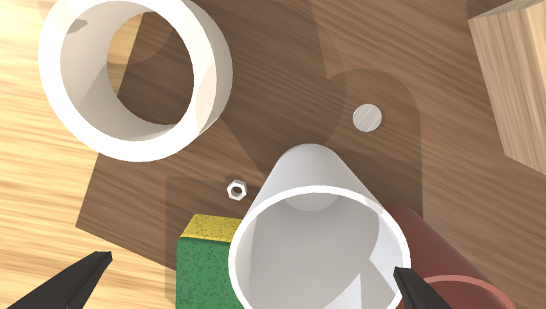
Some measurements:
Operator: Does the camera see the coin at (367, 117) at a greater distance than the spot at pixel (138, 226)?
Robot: no
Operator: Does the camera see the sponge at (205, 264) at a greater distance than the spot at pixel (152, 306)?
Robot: no
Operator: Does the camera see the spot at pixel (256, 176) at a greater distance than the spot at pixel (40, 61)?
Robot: yes
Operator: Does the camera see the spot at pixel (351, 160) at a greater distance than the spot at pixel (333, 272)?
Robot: yes
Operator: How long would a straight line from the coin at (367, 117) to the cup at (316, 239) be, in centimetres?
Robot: 8.9 cm
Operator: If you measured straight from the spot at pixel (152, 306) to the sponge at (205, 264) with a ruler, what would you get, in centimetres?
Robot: 10.5 cm
